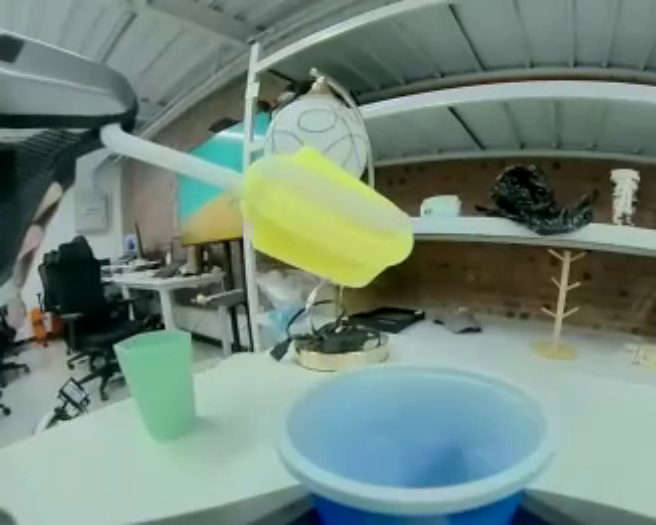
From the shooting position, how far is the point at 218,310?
9.624ft

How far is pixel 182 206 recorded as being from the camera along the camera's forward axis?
8.679 feet

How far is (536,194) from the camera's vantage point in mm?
843

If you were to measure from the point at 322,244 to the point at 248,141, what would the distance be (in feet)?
5.40

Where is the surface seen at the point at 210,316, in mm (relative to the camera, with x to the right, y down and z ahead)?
(-1195, 502, 3123)

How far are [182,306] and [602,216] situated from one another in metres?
3.91

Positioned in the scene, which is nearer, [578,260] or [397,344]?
[397,344]

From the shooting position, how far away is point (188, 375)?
0.29 m

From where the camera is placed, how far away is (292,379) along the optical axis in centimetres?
40.8

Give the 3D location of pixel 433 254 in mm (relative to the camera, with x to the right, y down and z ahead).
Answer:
(597, -62, 1707)

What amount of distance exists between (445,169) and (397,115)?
64.4cm

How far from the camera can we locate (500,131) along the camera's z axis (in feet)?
3.86

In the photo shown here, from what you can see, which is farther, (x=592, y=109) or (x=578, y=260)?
(x=578, y=260)

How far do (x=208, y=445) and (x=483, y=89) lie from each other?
43.86 inches

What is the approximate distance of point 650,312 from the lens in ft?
2.96

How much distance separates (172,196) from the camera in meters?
3.87

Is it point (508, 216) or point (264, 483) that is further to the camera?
point (508, 216)

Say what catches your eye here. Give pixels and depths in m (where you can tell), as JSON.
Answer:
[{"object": "blue cup", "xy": [417, 485]}, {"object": "brush", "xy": [322, 216], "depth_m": 0.166}]
